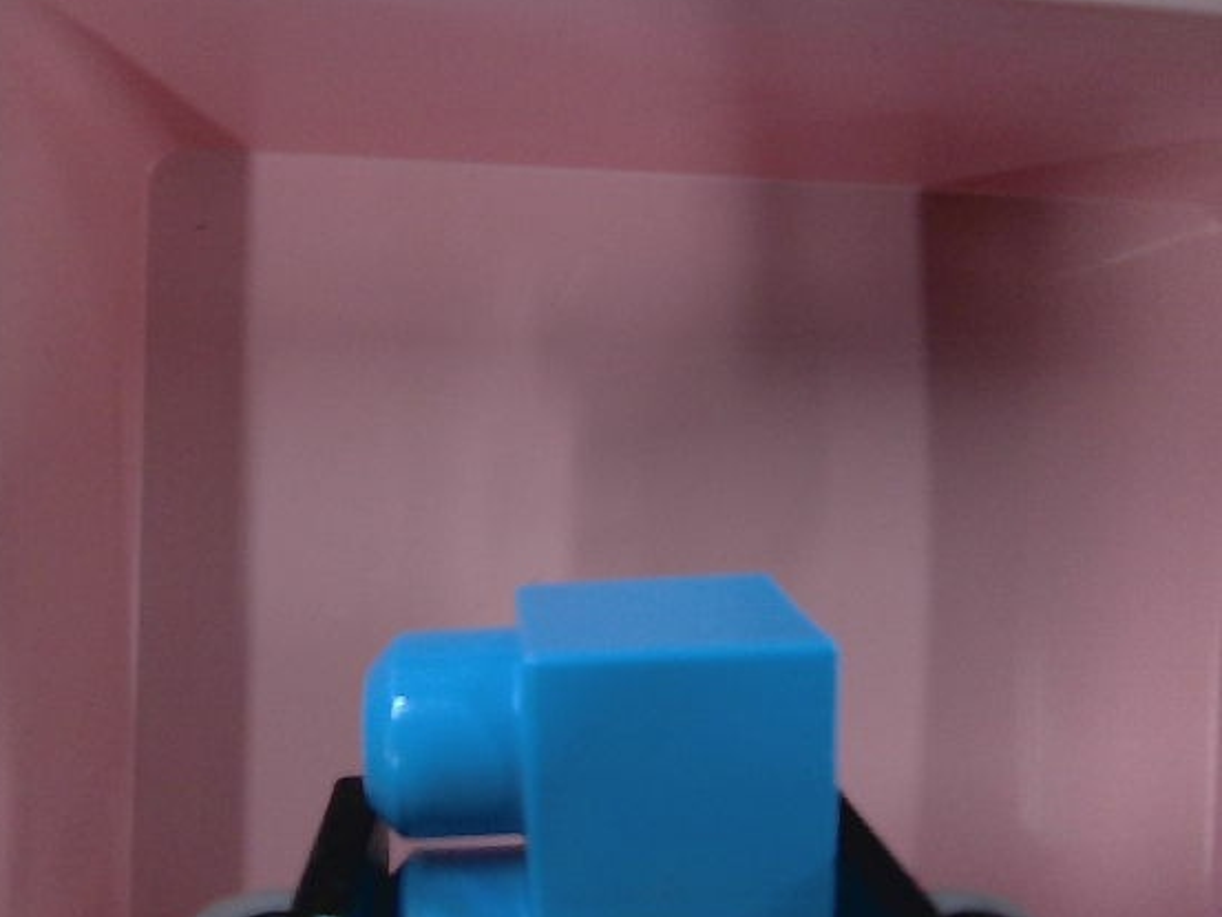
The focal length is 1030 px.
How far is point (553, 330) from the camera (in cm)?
27.7
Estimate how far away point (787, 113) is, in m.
0.240
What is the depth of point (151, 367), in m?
0.264
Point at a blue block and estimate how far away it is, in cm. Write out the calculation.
Position in the image: (644, 730)
Endpoints: (367, 775), (834, 775)
Size in the image = 834 - 367 = 467 px
Physical size ≈ 5.9 cm
Distance = focal length · physical size / size in the image = 1030 · 5.9 / 467 = 13.0 cm
